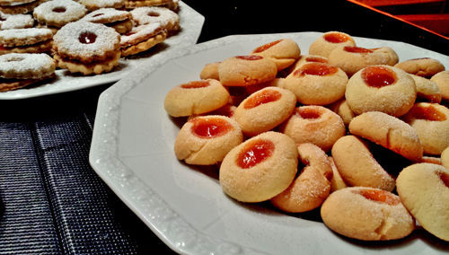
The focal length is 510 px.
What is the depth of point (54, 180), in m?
0.255
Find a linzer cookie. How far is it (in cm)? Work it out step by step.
Position in the image: (87, 48)
Opposite edges: (54, 45), (119, 51)
Span in the image = sqrt((119 - 54)^2 + (51 - 45)^2) = 65 px
Physical span ≈ 4.4 cm
Distance from the camera = focal length * physical span / span in the image = 510 * 4.4 / 65 = 34.5 cm
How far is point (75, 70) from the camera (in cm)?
33.3
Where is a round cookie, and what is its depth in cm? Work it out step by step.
Position in the image: (366, 215)
Opposite edges: (321, 206), (414, 222)
Span in the image = sqrt((414 - 321)^2 + (222 - 206)^2) = 94 px
Physical span ≈ 3.9 cm
Distance from the camera = focal length * physical span / span in the image = 510 * 3.9 / 94 = 21.2 cm
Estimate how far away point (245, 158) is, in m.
0.234
